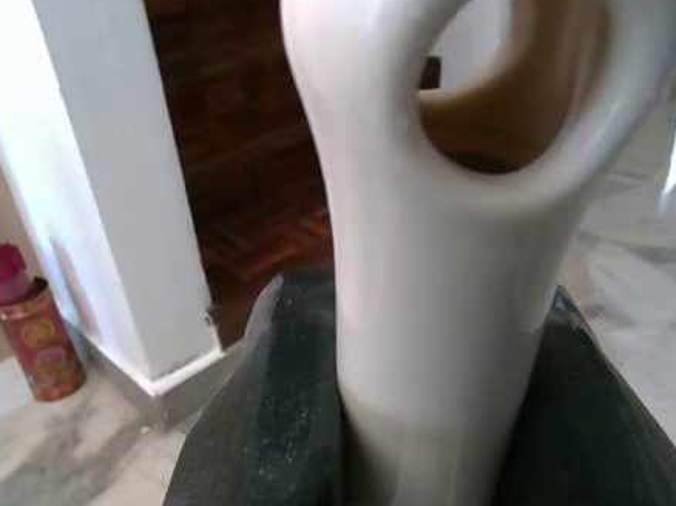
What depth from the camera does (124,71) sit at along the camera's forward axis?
86.2cm

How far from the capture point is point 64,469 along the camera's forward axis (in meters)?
1.053

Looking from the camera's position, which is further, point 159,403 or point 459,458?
point 159,403

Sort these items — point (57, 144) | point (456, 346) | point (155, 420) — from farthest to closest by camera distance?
1. point (155, 420)
2. point (57, 144)
3. point (456, 346)

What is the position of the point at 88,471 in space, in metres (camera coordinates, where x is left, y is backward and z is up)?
(0.408, -1.045, -0.358)

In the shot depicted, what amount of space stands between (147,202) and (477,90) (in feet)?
3.037

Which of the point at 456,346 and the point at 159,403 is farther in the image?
the point at 159,403

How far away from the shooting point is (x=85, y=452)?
3.539 feet

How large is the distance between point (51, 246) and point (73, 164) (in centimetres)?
33.0

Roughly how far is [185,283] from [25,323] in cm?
30.8

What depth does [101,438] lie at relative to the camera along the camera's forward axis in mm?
1104

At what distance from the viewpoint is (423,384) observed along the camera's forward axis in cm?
6.1

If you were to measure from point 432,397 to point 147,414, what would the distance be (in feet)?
3.805

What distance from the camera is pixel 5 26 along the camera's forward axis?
0.863 meters

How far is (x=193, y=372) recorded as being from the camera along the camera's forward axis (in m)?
1.104

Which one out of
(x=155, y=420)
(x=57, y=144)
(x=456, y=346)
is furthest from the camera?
(x=155, y=420)

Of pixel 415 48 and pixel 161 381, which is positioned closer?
pixel 415 48

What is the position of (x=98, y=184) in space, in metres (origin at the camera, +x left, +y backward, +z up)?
(0.332, -0.888, 0.096)

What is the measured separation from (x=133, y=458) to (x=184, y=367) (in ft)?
0.551

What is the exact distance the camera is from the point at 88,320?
1.190 meters

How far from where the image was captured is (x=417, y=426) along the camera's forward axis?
0.210 ft

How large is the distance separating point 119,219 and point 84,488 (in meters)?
0.442

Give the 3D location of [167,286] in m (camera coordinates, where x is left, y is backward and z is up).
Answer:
(0.272, -1.021, -0.053)
